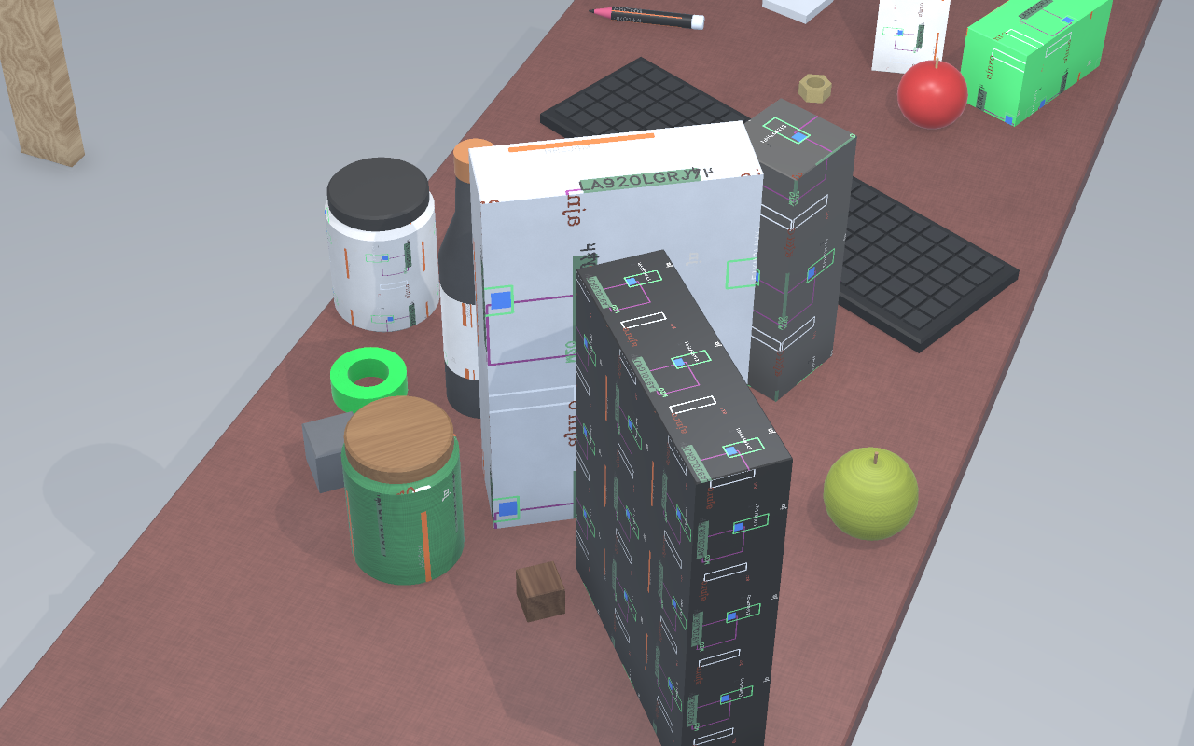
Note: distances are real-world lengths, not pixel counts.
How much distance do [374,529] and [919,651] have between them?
100.8cm

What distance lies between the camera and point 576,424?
4.412 feet

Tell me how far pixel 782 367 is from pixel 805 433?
5.3 cm

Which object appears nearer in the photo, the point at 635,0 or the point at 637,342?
the point at 637,342

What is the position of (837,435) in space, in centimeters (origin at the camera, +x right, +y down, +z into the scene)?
(18.2, 4.8, 154.5)

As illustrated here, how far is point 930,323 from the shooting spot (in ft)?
5.312

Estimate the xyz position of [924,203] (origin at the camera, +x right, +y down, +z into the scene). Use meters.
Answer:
(0.283, -0.146, 1.755)

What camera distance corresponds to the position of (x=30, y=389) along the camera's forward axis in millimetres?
2538

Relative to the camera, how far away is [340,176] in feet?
5.194

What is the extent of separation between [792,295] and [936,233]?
24.4cm

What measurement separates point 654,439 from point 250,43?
2.079 metres

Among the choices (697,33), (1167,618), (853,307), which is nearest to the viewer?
(853,307)

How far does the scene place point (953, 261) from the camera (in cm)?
167.1

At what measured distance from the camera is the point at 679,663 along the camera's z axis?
124.1 cm

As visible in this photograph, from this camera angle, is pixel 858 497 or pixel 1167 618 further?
pixel 1167 618

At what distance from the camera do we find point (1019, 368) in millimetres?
2577

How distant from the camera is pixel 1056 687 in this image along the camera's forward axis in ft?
7.228
